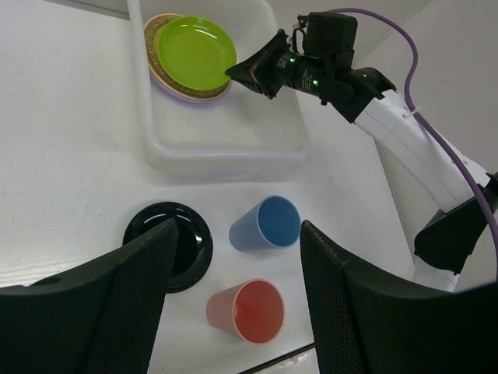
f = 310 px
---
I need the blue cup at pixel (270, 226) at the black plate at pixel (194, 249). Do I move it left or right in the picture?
left
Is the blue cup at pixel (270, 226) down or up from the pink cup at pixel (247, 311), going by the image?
up
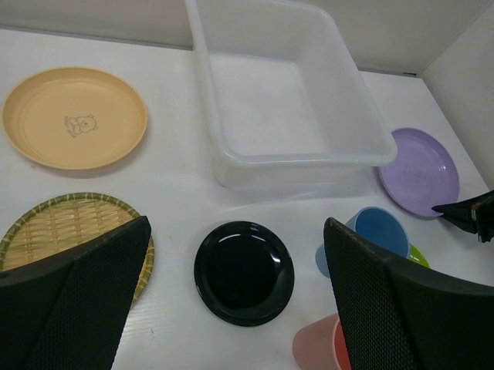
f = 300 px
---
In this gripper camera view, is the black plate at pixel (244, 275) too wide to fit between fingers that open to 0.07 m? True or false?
true
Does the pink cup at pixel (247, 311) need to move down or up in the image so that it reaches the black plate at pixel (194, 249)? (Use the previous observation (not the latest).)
up
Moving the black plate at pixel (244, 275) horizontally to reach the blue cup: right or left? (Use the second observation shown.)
right
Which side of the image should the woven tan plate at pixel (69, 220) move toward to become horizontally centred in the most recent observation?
right
